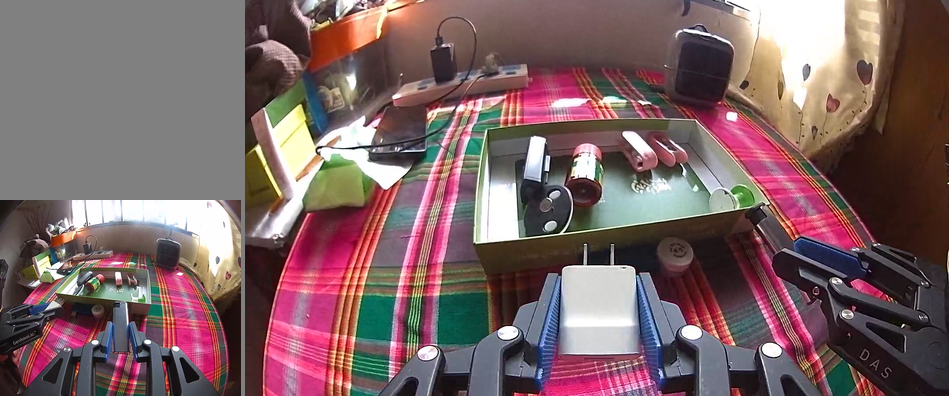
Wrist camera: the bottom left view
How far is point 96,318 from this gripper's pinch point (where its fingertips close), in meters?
0.08

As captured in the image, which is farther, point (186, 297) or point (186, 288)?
point (186, 288)

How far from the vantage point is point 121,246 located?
21.63 inches

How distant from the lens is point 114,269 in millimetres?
288

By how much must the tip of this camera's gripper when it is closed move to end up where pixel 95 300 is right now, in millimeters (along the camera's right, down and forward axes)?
(-52, -37, 62)

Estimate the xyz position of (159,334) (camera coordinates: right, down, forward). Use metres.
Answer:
(0.077, 0.064, 0.159)

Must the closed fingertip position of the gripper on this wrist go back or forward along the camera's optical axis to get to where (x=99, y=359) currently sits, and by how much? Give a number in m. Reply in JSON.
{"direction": "back", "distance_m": 0.064}

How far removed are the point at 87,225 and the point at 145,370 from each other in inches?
33.28

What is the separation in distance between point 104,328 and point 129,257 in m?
0.42

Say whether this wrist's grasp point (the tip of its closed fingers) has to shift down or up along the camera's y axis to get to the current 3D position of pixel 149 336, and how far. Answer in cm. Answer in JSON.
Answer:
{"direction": "down", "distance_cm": 3.0}

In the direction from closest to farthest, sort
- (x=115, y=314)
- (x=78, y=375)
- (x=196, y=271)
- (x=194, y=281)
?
(x=78, y=375) < (x=115, y=314) < (x=194, y=281) < (x=196, y=271)

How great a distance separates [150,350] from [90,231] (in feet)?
2.50

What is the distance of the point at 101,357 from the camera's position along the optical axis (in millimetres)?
65

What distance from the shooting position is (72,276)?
0.894ft

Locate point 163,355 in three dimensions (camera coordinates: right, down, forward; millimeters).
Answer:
(37, 47, 63)

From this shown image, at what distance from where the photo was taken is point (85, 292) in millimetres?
257

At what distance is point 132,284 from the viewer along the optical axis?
0.27 meters

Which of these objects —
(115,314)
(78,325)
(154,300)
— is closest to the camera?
(115,314)

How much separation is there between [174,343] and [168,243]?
0.36m

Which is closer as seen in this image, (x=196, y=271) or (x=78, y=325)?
(x=78, y=325)

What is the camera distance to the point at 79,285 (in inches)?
10.11

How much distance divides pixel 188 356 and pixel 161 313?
0.11 m

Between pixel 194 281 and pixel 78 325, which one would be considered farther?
pixel 194 281

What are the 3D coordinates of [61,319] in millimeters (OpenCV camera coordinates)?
(-141, 45, 191)

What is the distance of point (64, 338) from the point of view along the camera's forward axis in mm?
157

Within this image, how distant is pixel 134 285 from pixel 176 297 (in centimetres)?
12.9

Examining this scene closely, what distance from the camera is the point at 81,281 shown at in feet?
0.84
